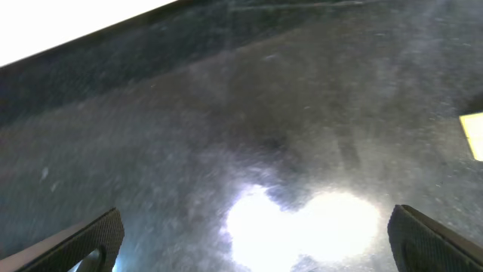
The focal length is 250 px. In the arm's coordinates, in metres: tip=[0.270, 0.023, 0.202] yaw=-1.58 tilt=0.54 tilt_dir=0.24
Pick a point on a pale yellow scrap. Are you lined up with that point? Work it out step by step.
Pale yellow scrap: pixel (473, 135)
Going straight down, the gripper lands at: (265, 172)
Gap right in the image ~ 0.216 m
Gap up in the image ~ 0.048 m
Image right, in the arm's axes = (cos(yaw), sin(yaw)) = (cos(-1.58), sin(-1.58)) = (-0.009, -1.000)
Image up, in the arm's axes = (-sin(yaw), cos(yaw)) = (1.000, -0.009)
Move = gap right * image right + gap up * image up = 0.216 * (-0.009, -1.000) + 0.048 * (1.000, -0.009) = (0.046, -0.216) m
Goal = tip + move = (0.270, 0.023) + (0.046, -0.216) = (0.316, -0.193) m
Length of the move = sqrt(0.046**2 + (-0.216)**2) = 0.221 m
Lined up (within 0.02 m)? 0.221 >= 0.02, so no
